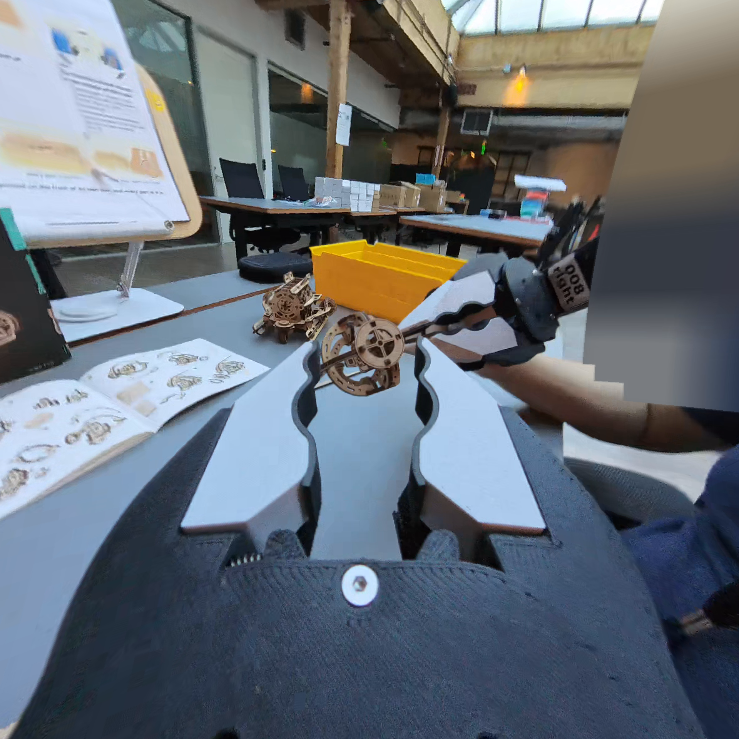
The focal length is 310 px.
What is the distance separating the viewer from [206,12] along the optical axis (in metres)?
3.619

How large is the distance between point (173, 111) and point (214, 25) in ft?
3.821

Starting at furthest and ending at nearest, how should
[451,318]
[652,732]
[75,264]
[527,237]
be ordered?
[75,264] → [527,237] → [451,318] → [652,732]

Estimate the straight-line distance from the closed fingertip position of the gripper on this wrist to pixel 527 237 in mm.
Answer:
1698

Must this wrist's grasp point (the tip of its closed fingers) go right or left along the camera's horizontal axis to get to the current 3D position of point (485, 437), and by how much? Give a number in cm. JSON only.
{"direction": "right", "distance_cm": 3.1}

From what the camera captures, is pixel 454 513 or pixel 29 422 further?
pixel 29 422

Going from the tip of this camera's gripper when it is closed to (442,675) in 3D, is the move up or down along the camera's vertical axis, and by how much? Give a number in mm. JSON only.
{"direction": "down", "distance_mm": 55}

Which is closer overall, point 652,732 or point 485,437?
point 652,732

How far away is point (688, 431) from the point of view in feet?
1.050

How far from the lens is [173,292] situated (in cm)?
61.0

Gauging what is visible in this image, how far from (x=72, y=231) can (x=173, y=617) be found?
49.9 cm

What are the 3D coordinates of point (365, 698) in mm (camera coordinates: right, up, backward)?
(0, -42, -40)

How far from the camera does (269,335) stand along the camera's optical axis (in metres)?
0.497

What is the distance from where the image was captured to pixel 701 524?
234mm

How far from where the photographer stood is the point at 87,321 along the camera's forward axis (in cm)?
46.0

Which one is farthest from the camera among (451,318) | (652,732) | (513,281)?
(513,281)

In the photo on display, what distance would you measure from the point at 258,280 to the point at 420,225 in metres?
1.259

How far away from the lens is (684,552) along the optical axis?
0.746ft

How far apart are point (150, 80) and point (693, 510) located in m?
0.954

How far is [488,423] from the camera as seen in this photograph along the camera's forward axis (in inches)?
3.40

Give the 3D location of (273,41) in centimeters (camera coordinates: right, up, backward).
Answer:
(-138.0, 471.4, -445.5)

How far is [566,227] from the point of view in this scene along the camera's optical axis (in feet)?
5.159

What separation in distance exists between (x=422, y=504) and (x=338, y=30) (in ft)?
18.286

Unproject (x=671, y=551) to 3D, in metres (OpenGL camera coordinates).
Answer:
(0.228, -0.137, -0.234)

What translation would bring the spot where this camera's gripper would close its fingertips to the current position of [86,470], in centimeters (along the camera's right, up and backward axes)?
(-22.8, -9.6, -9.7)

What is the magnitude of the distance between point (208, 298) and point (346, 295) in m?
0.267

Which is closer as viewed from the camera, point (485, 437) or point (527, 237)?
point (485, 437)
